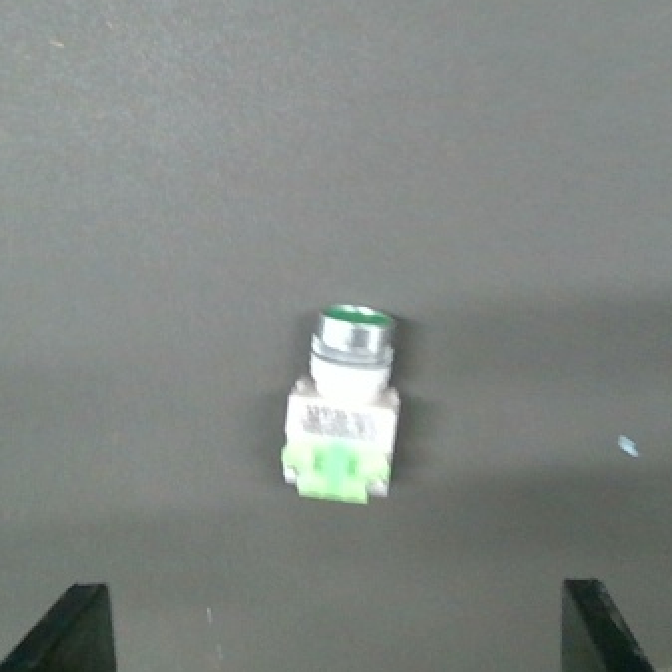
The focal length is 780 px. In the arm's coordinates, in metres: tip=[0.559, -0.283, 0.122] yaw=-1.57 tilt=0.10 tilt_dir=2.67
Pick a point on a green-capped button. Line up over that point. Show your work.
Green-capped button: pixel (339, 413)
Going straight down, the gripper lands at: (372, 470)
Offset right in the picture ≈ -0.010 m
Offset up in the picture ≈ 0.020 m
Picture right, in the arm's axes = (cos(yaw), sin(yaw)) = (cos(-1.57), sin(-1.57)) = (0.001, -1.000)
Picture up, in the arm's axes = (-sin(yaw), cos(yaw)) = (1.000, 0.001)
Move = offset right × picture right + offset up × picture up = -0.010 × (0.001, -1.000) + 0.020 × (1.000, 0.001) = (0.020, 0.010) m
New position = tip + move = (0.559, -0.283) + (0.020, 0.010) = (0.579, -0.273) m
Distance to move = √(0.020² + 0.010²) = 0.022 m
Lined up before moving (within 0.02 m)? 0.022 ≥ 0.02, so no
